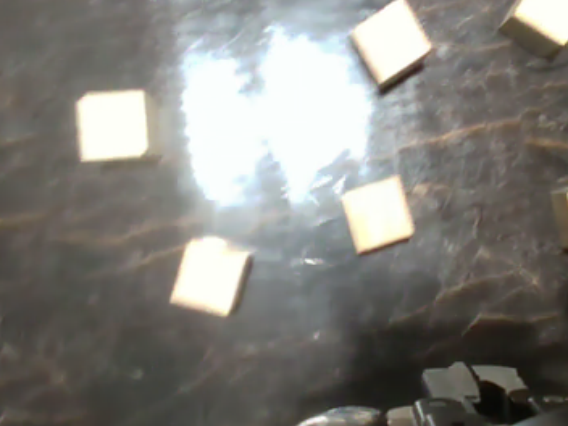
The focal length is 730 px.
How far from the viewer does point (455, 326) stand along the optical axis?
389 mm

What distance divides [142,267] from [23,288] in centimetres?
6.4

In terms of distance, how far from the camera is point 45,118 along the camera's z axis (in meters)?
0.402

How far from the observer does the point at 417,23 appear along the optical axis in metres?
0.391

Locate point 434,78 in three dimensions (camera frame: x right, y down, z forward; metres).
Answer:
(0.081, -0.073, 0.391)

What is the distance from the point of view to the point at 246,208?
0.396 metres

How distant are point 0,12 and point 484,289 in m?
0.297

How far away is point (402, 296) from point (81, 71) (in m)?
0.209

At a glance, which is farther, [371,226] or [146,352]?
[146,352]

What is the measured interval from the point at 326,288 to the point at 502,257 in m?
0.097

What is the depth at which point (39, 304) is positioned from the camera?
401 mm

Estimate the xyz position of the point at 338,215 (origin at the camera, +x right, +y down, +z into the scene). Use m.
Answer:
(0.029, 0.001, 0.393)

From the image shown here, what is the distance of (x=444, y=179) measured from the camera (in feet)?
1.279

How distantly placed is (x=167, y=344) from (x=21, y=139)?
0.133 m

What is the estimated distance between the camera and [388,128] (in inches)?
15.43

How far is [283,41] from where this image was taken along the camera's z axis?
39.5 centimetres

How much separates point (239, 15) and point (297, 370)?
193mm

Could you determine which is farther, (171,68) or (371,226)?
(171,68)

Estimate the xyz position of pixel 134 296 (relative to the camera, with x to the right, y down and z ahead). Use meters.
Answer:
(-0.079, 0.045, 0.398)

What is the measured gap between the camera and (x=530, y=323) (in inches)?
15.20

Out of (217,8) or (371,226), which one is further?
(217,8)
